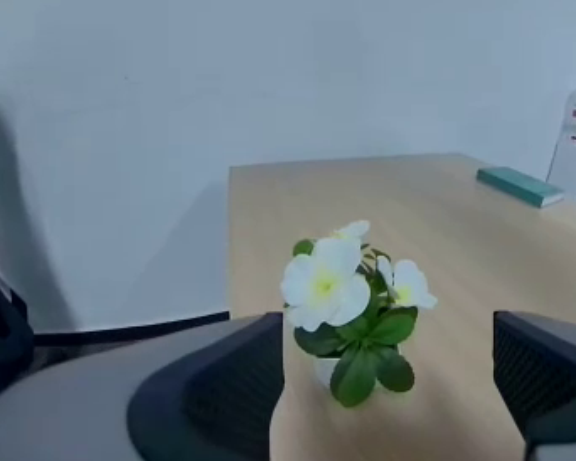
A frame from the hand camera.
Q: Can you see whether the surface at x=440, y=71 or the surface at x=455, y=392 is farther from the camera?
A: The surface at x=440, y=71
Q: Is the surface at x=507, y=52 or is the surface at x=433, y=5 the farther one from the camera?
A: The surface at x=507, y=52
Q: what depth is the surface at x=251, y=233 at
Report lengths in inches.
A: 18.4 inches
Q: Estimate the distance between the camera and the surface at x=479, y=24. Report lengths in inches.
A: 26.4 inches
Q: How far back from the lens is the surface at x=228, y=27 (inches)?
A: 25.6 inches
